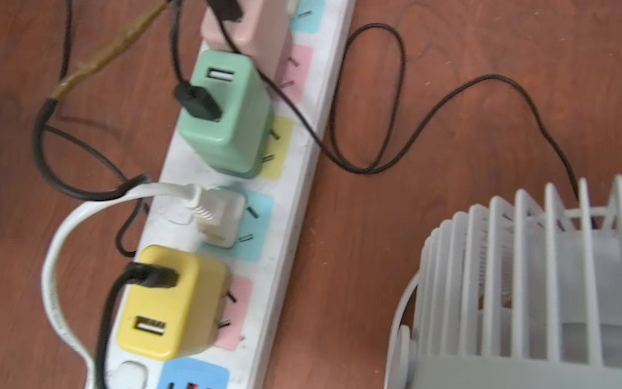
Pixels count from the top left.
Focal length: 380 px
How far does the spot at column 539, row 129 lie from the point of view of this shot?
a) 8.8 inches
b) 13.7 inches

a) 8.8 inches

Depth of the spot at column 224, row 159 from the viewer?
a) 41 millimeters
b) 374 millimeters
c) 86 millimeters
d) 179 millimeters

d) 179 millimeters

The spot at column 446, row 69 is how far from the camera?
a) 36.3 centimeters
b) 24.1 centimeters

b) 24.1 centimeters

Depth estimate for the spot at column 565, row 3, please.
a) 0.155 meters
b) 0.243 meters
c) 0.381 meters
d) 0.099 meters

b) 0.243 meters

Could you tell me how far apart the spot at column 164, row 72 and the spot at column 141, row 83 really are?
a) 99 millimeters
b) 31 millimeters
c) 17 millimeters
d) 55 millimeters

c) 17 millimeters

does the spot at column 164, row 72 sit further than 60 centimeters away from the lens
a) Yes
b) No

b) No

